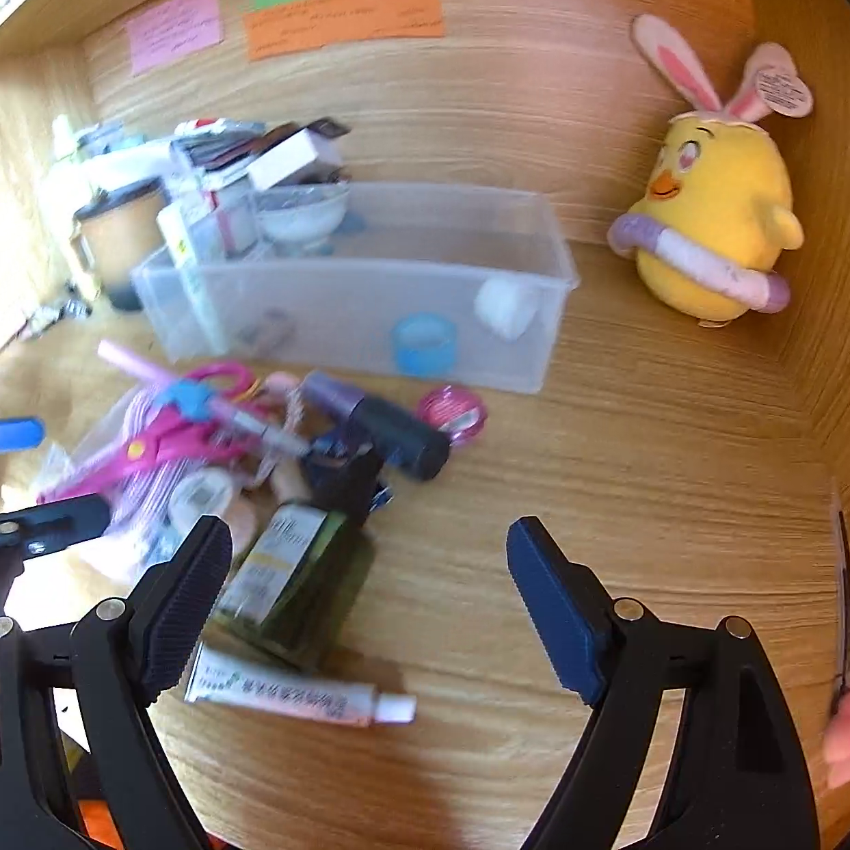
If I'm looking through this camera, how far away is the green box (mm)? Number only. 121
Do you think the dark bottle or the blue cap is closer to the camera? dark bottle
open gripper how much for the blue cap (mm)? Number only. 35
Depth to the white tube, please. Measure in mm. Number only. 115
